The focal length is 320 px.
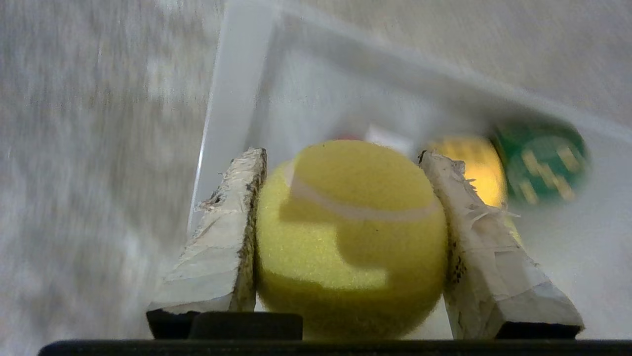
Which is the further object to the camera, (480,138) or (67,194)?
(67,194)

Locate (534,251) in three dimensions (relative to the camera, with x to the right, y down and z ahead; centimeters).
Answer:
(20.7, 6.7, 29.6)

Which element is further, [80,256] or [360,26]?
[80,256]

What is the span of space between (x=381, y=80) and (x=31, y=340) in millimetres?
609

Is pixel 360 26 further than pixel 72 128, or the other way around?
pixel 72 128

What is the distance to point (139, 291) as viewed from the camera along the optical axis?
393mm

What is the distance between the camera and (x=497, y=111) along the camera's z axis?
25.2 centimetres

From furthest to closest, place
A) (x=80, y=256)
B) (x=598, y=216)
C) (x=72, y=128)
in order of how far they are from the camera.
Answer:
(x=80, y=256) → (x=72, y=128) → (x=598, y=216)

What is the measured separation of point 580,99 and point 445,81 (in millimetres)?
103

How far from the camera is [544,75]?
0.779 ft

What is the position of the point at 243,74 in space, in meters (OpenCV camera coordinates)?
(-0.061, -0.089, 0.269)

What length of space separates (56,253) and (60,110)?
191mm

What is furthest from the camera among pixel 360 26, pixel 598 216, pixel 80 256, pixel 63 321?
pixel 63 321

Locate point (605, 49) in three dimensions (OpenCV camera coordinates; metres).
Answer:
(0.210, -0.095, 0.227)

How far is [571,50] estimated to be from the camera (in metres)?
0.229

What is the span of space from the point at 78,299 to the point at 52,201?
0.150 m

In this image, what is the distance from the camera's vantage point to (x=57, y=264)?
0.394 m

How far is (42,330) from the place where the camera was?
454 millimetres

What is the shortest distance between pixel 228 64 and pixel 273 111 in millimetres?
54

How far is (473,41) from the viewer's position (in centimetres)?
23.5

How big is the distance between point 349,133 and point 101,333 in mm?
441

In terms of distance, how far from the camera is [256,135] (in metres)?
0.290

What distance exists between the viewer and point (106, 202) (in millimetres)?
344
